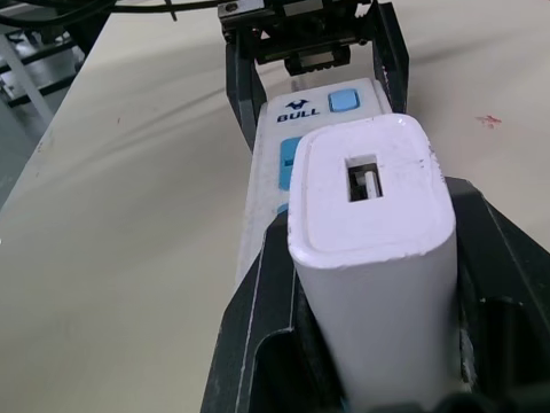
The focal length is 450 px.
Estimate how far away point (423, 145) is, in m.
0.078
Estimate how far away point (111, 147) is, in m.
0.279
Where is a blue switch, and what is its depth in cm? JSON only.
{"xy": [343, 100], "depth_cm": 18.6}
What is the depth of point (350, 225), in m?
0.064
